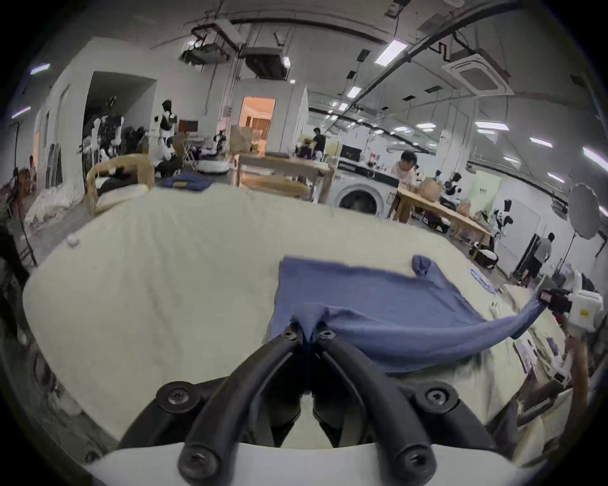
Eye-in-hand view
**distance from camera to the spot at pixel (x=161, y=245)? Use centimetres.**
I'd estimate 38.4 centimetres.

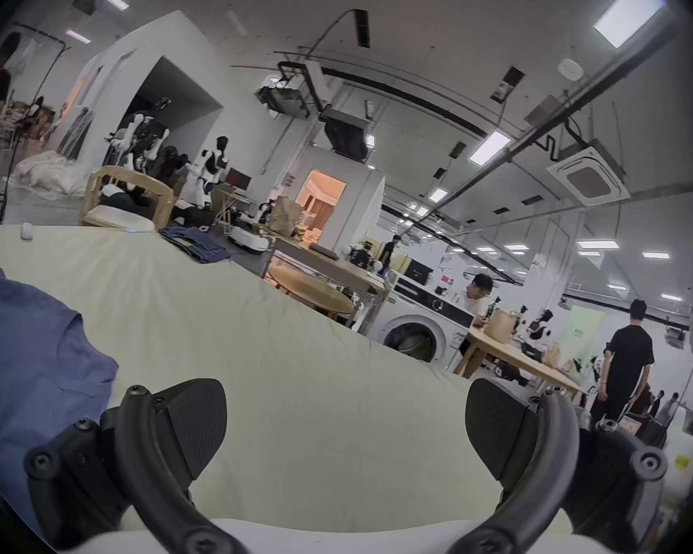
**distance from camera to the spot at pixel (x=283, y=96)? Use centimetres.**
I'd estimate 415.6 centimetres.

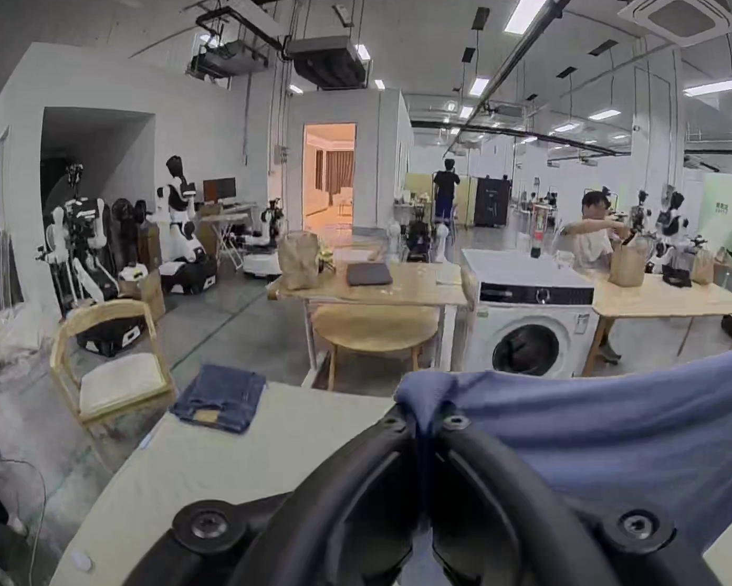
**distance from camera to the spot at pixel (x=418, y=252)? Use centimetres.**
I'd estimate 258.6 centimetres.

